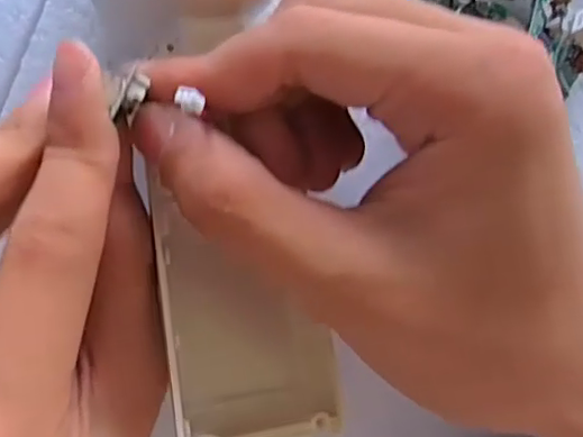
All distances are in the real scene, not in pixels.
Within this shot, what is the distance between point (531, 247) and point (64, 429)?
0.098 metres

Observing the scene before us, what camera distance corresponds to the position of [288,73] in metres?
0.135

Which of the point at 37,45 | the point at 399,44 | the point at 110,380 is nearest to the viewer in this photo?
the point at 399,44

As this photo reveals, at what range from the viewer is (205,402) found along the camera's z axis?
16.4cm

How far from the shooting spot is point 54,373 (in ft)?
0.408

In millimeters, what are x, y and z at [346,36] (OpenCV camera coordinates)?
(11, -36, 131)

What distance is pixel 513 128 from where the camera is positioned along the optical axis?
0.127m

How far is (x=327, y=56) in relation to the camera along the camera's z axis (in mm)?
132

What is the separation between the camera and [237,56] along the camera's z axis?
13.6 cm

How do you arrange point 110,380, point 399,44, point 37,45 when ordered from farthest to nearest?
point 37,45 → point 110,380 → point 399,44

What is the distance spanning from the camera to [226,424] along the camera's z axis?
0.164 metres

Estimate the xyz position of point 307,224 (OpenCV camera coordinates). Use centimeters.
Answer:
(0.3, 0.1, 13.7)

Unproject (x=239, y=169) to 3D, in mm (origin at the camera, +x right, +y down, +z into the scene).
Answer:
(-11, -10, 137)

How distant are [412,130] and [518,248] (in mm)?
32

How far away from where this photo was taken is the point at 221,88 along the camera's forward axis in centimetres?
13.9

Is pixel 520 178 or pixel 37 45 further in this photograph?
pixel 37 45

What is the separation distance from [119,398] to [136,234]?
3.8 centimetres

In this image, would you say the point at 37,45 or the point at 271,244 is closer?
the point at 271,244

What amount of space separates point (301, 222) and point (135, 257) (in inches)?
1.71

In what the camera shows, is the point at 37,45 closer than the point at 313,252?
No

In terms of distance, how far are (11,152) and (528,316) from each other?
0.113 meters

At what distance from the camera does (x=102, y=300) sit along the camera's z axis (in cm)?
15.3
